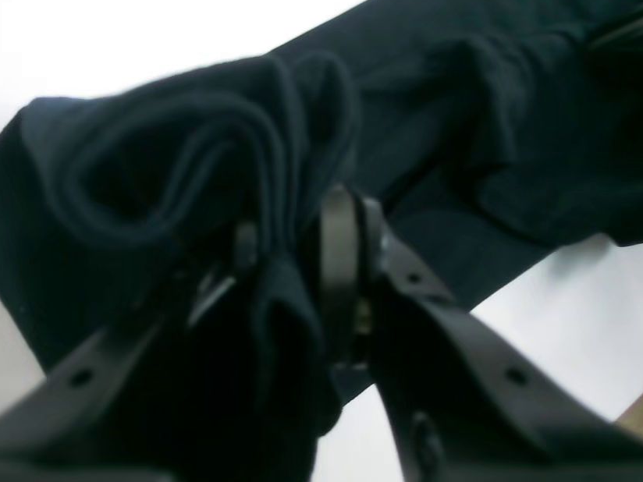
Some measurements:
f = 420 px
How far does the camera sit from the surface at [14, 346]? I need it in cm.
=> 18.3 centimetres
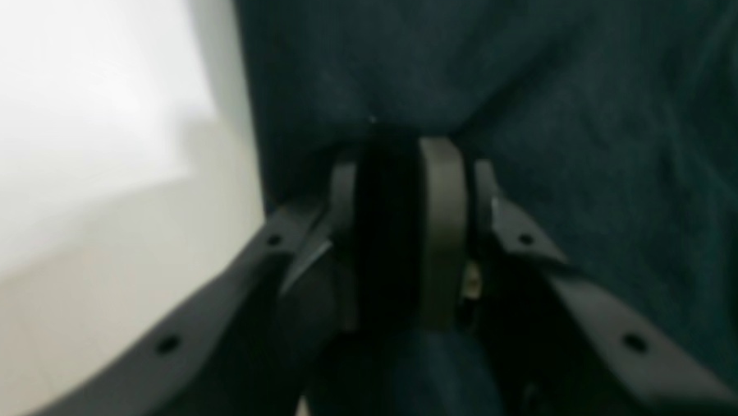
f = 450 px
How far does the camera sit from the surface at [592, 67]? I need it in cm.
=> 13.6 centimetres
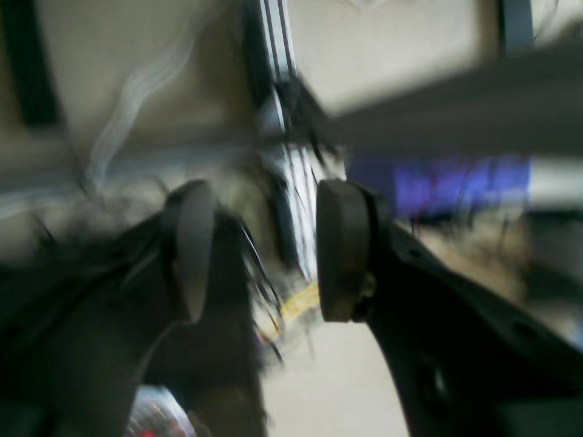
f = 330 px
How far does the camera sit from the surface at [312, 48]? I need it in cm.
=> 33.3 centimetres
